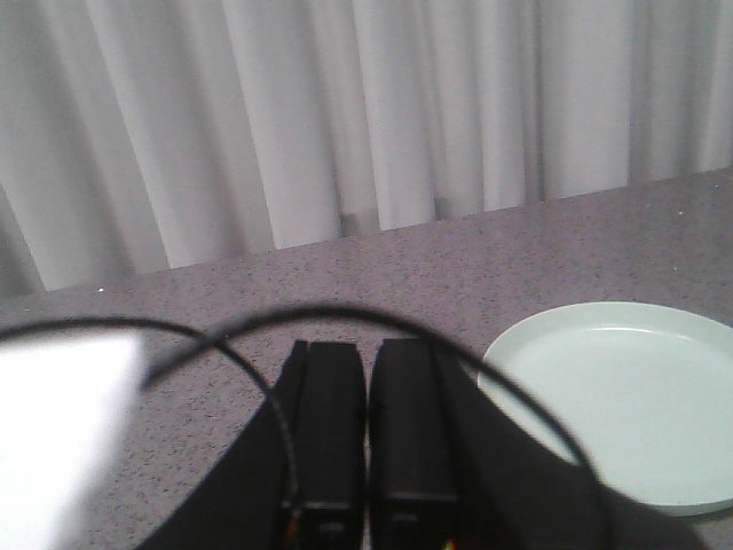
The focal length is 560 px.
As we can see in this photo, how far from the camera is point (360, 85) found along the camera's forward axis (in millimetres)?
637

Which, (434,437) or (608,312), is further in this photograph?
(608,312)

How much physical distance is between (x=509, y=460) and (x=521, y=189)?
0.64 metres

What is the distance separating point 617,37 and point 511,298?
0.32 m

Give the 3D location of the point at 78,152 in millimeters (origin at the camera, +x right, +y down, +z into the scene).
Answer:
(-338, -113, 663)

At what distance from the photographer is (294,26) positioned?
598 mm

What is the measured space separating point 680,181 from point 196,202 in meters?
0.57

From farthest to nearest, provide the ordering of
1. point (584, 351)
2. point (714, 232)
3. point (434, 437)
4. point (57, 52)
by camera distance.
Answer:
point (57, 52), point (714, 232), point (584, 351), point (434, 437)

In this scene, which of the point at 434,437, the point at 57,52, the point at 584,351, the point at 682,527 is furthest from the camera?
the point at 57,52

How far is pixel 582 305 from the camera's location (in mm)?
435

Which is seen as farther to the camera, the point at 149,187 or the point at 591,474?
the point at 149,187

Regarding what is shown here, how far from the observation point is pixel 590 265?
1.732 ft

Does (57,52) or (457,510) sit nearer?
(457,510)

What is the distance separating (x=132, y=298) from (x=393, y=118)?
1.161 ft

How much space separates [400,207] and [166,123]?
28.0 centimetres

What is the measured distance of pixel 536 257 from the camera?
559mm

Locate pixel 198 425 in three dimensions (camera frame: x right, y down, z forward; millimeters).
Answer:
(-124, 130, 416)

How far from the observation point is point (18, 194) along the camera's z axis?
0.64 meters

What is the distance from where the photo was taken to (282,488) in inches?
2.74

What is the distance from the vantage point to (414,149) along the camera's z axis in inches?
25.72

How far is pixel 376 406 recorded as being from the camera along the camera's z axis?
0.10m

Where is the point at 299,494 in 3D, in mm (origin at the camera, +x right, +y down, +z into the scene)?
(-9, 31, 71)

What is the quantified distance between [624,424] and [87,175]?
2.049 feet
